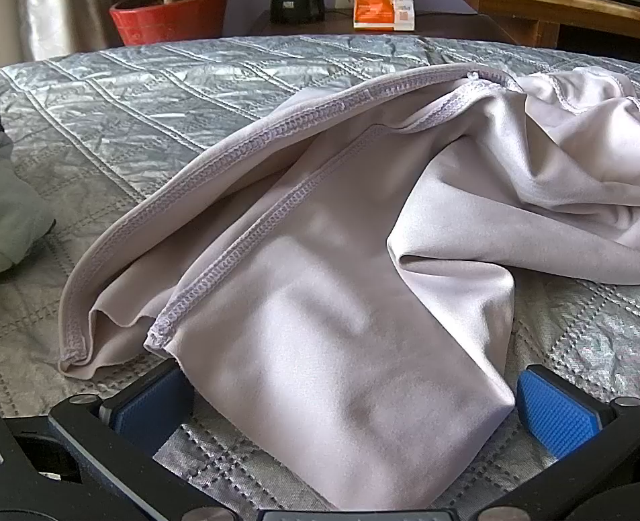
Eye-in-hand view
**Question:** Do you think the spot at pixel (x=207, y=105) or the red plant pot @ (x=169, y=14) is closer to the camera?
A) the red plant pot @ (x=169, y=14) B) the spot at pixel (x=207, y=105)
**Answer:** B

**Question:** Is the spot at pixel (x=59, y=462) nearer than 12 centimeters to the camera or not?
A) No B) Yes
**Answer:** B

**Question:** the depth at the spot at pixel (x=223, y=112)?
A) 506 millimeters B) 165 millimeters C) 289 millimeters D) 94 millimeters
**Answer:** C

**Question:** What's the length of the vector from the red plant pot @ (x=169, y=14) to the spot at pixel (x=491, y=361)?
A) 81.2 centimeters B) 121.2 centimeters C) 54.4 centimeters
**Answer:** A

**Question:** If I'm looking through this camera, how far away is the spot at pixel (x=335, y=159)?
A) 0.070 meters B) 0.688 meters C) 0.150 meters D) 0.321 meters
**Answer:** C

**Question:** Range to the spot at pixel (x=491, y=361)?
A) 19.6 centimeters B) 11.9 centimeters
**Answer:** B

